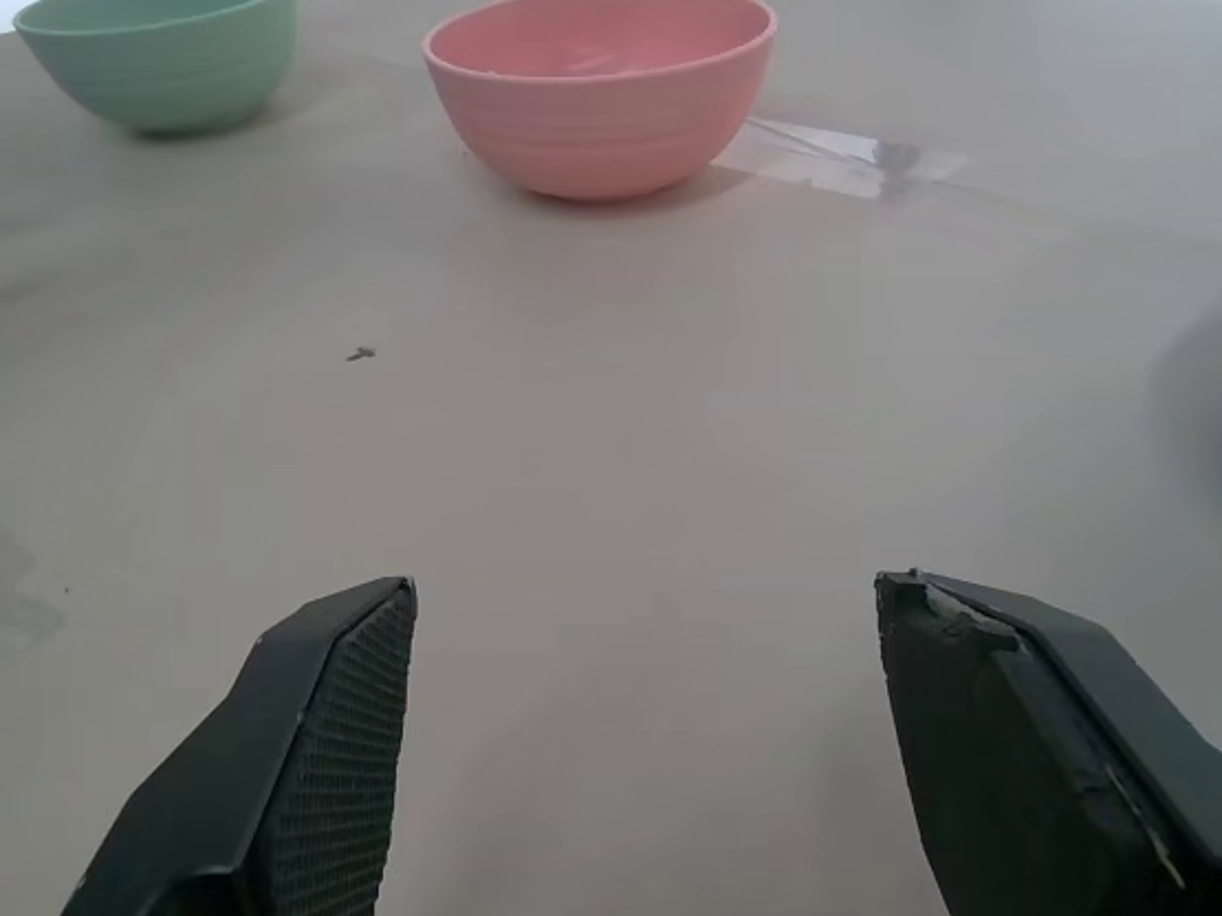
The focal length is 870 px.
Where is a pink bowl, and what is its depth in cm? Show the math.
Position in the image: (538, 104)
Opposite edges: (445, 105), (757, 81)
Size in pixels = √((757 − 445)² + (105 − 81)²) = 313 px
Physical size ≈ 11.0 cm
Depth = focal length × physical size ÷ size in pixels = 870 × 11.0 ÷ 313 = 30.6 cm
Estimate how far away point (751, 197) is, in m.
0.328
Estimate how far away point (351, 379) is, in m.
0.257
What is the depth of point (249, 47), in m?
0.403
